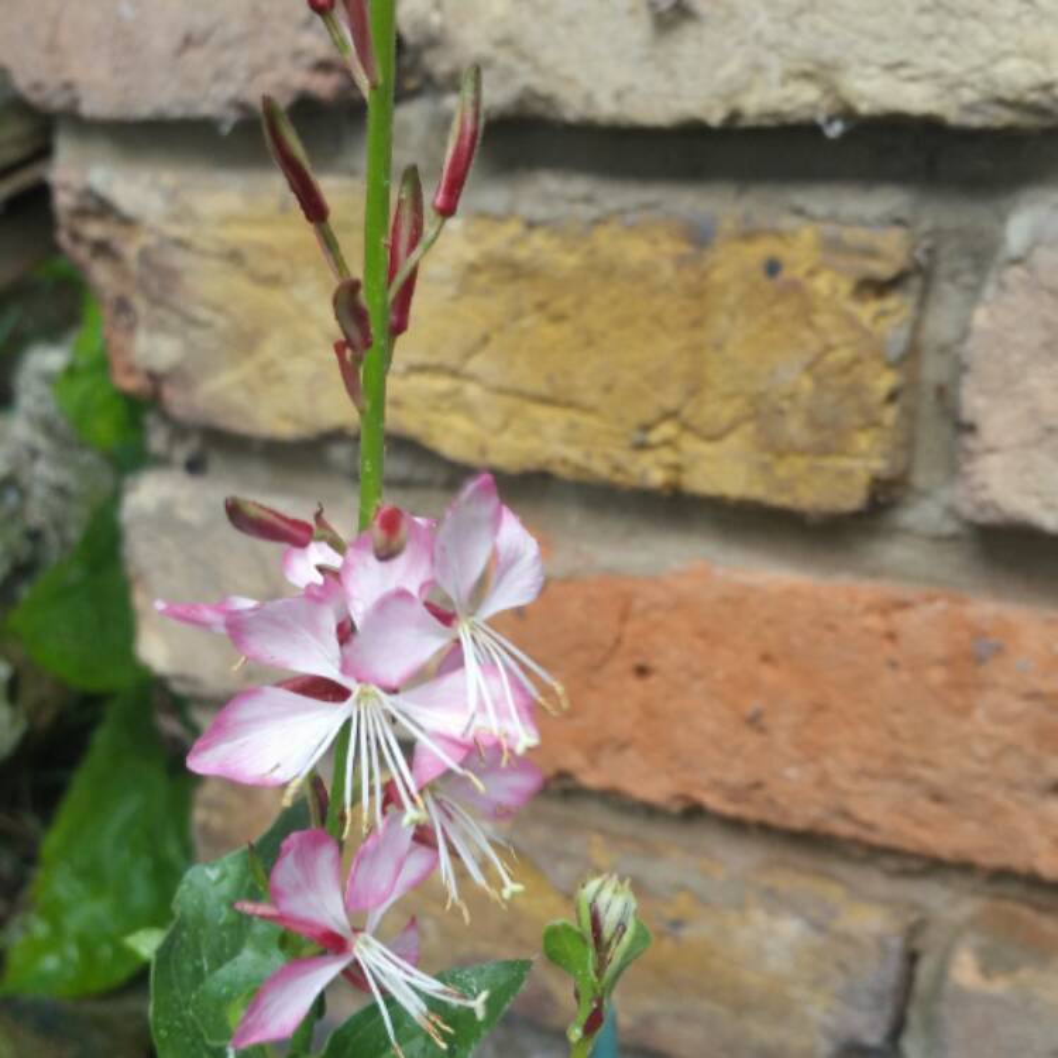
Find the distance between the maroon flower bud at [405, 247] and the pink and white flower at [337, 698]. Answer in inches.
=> about 2.0 inches
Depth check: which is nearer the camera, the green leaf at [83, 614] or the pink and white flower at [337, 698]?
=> the pink and white flower
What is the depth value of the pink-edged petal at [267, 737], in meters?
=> about 0.243 meters
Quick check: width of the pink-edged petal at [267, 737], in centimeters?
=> about 1.1 centimeters
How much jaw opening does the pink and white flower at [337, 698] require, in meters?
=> about 0.033 meters
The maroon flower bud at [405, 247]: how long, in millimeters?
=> about 19 millimeters
